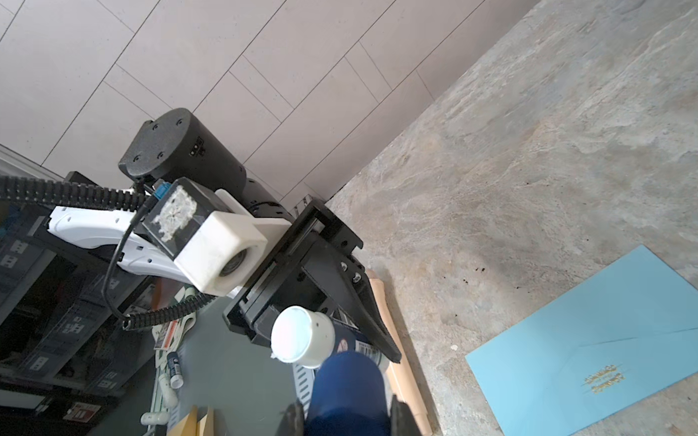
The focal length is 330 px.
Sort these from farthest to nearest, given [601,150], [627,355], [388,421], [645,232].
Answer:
[601,150] → [645,232] → [627,355] → [388,421]

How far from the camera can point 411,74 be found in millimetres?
718

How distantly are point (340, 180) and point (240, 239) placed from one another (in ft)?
2.212

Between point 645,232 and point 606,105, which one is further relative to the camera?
point 606,105

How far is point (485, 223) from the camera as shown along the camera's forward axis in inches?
18.87

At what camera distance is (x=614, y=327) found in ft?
1.081

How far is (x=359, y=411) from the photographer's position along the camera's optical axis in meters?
0.081

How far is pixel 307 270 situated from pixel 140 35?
57.3 centimetres

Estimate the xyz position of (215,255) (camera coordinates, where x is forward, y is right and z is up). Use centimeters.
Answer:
(15.0, -6.0, -1.6)

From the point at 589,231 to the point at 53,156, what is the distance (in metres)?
0.885

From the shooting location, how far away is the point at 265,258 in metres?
0.228

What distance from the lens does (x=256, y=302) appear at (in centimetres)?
21.5

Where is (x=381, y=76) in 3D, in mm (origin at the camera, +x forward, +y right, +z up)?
(706, 66, 271)

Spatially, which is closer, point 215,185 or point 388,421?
point 388,421

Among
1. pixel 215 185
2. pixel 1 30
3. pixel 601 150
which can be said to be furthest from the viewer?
pixel 1 30

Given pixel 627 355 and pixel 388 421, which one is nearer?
pixel 388 421

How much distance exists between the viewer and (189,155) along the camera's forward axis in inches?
8.89

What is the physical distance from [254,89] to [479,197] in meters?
0.457

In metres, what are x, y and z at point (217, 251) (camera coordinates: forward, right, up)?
(0.150, -0.059, -0.015)

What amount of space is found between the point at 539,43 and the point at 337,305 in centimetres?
60.2

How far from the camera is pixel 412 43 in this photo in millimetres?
684

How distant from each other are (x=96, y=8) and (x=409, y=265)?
24.20 inches

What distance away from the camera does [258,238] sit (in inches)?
6.42
